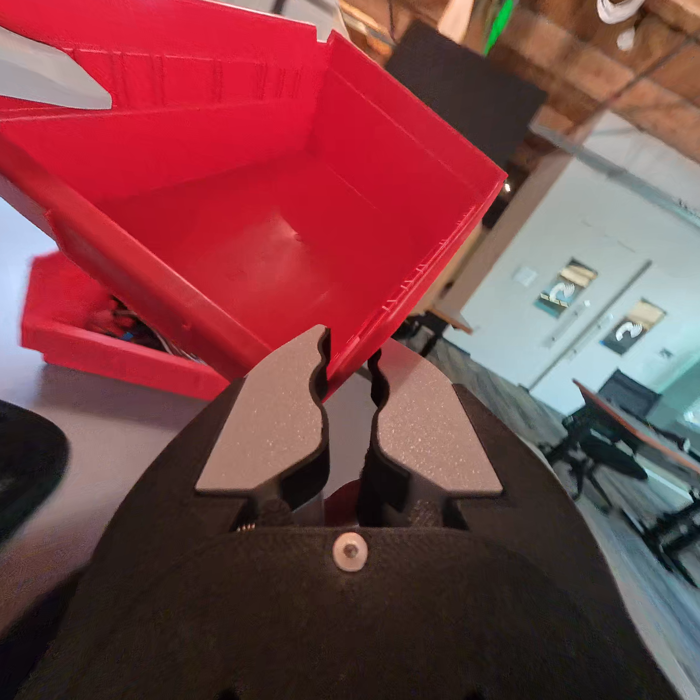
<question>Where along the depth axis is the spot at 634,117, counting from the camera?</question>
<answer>120.9 in.</answer>
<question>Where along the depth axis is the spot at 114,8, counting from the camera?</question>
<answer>5.7 in.</answer>
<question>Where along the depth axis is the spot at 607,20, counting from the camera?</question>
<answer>83.6 in.</answer>
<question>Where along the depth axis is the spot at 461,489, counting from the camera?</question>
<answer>2.5 in.</answer>
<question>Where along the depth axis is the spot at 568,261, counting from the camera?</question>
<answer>162.7 in.</answer>
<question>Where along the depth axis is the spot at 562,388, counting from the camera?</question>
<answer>183.0 in.</answer>
